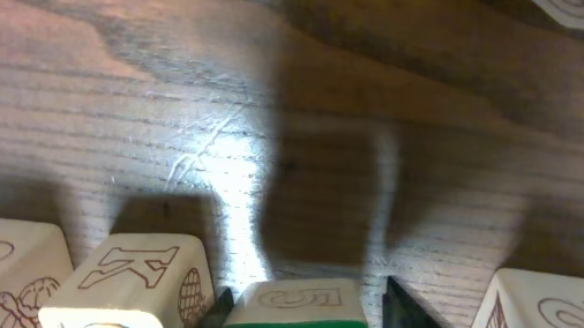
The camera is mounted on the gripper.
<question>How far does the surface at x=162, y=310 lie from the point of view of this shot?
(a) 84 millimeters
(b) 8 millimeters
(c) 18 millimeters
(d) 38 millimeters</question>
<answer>a</answer>
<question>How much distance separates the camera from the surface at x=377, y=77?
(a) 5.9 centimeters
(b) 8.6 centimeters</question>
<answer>b</answer>
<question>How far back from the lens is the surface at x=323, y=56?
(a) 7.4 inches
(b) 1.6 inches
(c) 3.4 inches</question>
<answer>c</answer>
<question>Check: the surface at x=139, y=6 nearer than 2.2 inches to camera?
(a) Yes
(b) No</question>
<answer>b</answer>
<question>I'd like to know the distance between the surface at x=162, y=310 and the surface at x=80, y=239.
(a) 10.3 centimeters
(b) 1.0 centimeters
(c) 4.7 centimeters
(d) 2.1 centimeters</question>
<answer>c</answer>
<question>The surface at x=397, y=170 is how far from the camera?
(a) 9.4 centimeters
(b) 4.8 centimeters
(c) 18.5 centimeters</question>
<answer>a</answer>
